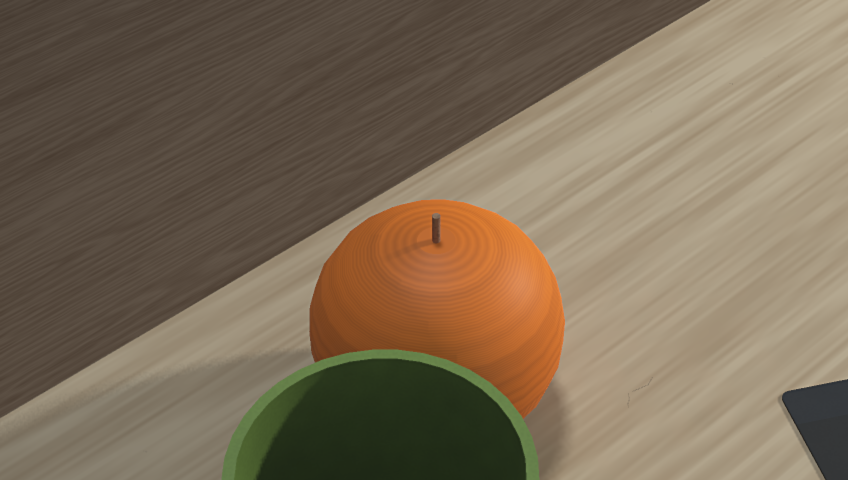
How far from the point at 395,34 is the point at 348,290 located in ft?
5.076

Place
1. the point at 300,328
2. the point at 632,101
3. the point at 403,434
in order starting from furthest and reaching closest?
1. the point at 632,101
2. the point at 300,328
3. the point at 403,434

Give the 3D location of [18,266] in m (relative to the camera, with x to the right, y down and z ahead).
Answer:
(-0.475, 0.031, 1.603)

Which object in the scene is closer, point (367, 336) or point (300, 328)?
point (367, 336)

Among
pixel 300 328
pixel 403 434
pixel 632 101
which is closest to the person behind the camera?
pixel 403 434

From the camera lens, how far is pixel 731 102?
0.579 metres

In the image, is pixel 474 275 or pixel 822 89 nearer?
pixel 474 275

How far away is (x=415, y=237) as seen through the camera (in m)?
0.413

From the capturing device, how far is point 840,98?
0.580 m

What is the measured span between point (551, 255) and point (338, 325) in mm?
128

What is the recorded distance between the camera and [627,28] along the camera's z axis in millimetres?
1933

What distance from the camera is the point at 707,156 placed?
0.554m

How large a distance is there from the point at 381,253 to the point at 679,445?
0.122 metres

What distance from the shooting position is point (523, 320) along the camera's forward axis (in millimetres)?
407

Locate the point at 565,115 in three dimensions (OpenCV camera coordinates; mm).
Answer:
(59, -52, 573)

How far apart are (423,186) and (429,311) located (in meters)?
0.149

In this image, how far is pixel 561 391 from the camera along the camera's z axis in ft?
1.530

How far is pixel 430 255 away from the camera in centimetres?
40.8

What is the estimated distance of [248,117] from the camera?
70.77 inches

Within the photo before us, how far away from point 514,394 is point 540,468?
0.144 ft

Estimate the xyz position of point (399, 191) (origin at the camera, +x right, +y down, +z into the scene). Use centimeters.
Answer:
(-1.0, -1.9, 54.0)

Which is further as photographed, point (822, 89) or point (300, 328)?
point (822, 89)

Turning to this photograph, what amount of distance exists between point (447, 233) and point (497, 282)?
22 millimetres
